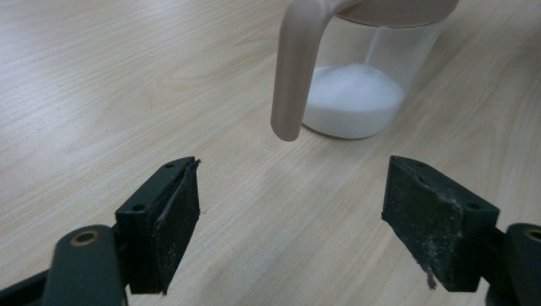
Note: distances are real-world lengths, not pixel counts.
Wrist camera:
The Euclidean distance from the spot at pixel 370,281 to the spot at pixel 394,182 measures 2.3 in.
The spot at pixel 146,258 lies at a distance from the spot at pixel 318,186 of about 4.2 in.
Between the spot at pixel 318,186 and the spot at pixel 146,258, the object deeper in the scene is the spot at pixel 318,186.
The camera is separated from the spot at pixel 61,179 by 6.0 in.
